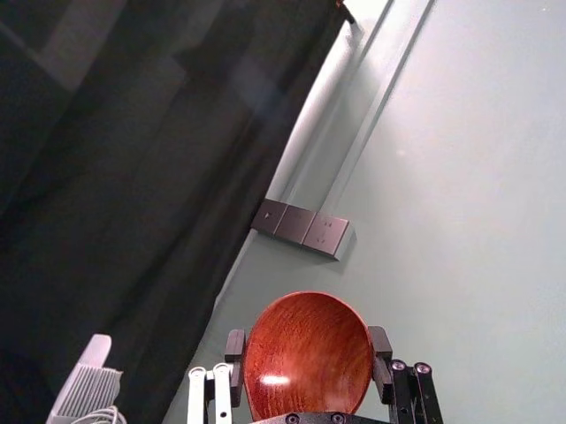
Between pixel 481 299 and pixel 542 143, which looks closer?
pixel 481 299

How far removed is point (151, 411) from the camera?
800 millimetres

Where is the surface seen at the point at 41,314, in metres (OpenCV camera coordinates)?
(-0.499, 0.211, 0.714)

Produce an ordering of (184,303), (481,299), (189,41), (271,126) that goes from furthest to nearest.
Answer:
(271,126)
(184,303)
(189,41)
(481,299)

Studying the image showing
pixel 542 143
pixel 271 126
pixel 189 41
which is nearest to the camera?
pixel 542 143

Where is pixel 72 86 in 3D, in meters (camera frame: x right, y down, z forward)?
(-0.403, -0.244, 0.661)

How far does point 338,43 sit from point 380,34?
0.128 m

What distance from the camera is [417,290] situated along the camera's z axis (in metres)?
0.664

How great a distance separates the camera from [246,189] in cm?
91.5

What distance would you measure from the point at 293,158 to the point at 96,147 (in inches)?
19.54

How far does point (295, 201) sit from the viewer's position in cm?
92.2

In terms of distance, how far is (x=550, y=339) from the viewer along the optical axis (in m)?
0.532

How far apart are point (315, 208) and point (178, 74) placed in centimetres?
44.8

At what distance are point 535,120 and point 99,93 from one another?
874mm

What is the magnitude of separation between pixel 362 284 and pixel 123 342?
1.842 feet

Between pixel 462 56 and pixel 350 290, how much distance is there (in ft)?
2.080

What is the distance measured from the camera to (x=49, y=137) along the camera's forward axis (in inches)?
25.98

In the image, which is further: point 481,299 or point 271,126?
point 271,126

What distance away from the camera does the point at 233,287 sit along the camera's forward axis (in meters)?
0.899

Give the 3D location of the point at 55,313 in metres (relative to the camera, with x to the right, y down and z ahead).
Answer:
(-0.479, 0.212, 0.728)

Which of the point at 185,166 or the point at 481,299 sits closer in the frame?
the point at 481,299

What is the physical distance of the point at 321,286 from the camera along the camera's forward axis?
0.771 metres

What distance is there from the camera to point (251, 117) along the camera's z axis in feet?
2.987
